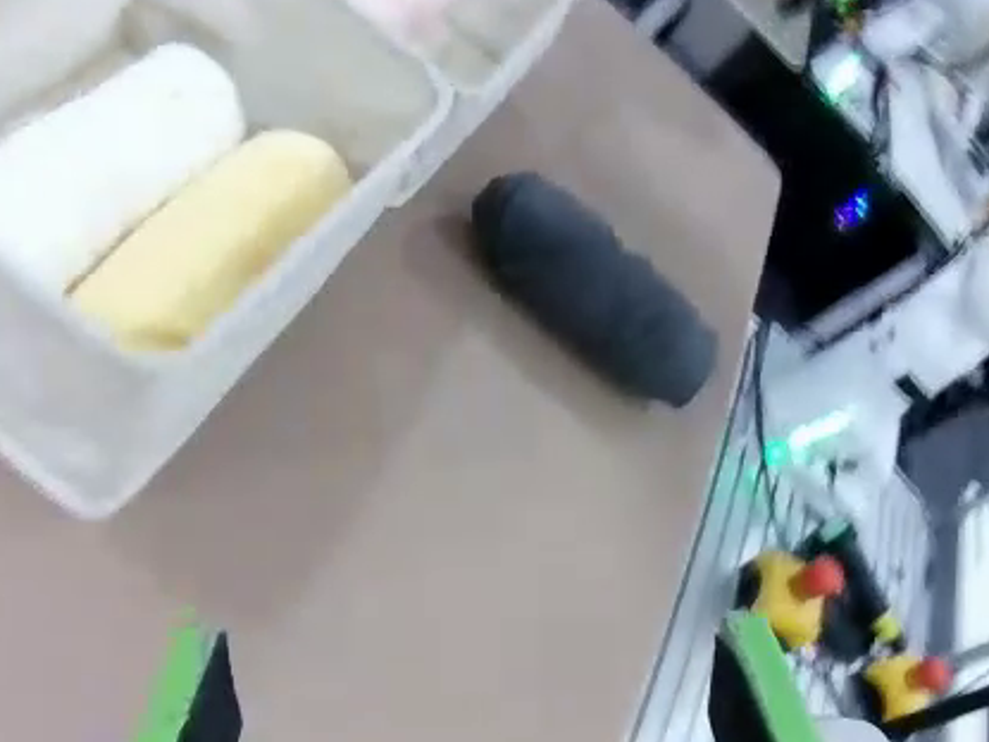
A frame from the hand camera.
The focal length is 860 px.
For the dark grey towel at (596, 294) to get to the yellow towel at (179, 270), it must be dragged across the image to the left.
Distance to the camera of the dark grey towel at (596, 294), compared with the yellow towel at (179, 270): farther.
